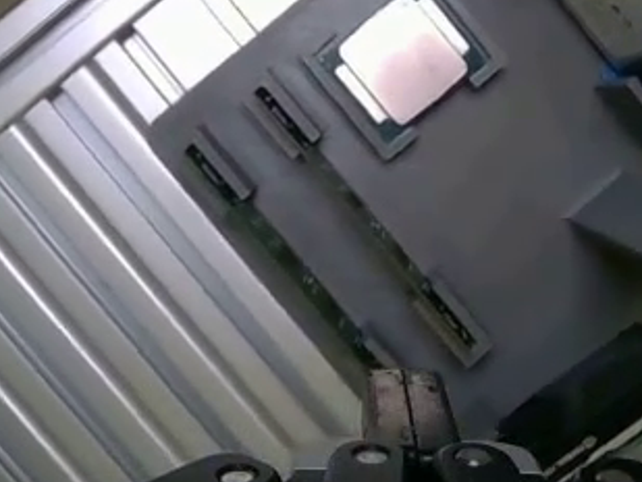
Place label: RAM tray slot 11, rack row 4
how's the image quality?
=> A bit soft, with blown-out highlights at the top
Camera-to-ram at (306,273) range in inches?
=> 13.8
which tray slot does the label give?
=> slot 11
If you measured straight from point (188,84) to the ram at (306,273) with a ruler, what would you get in inches?
=> 3.7
Find the distance between point (613,269) and the camera. Report lengths in inches.
=> 13.8
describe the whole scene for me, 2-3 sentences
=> A dark grey board holds two long thin green sticks in end holders, with a shiny square chip-like part in a frame near the top. Ridged silvery metal runs along the left side. The gripper's dark jaws come in from the bottom edge, close to the end of one of the sticks.
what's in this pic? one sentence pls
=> A gripper over a dark grey board with two thin green RAM-like sticks and a shiny square chip, next to ridged silvery metal.
